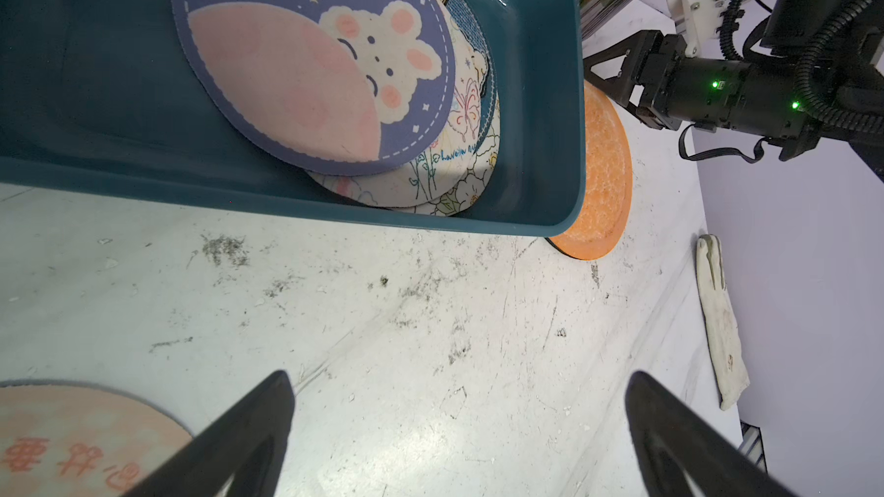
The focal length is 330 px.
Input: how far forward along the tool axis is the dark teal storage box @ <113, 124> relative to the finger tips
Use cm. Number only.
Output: 10.5
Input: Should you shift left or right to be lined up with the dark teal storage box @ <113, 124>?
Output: left
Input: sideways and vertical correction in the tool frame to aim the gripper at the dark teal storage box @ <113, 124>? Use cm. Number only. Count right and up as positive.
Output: -18.0, 4.6
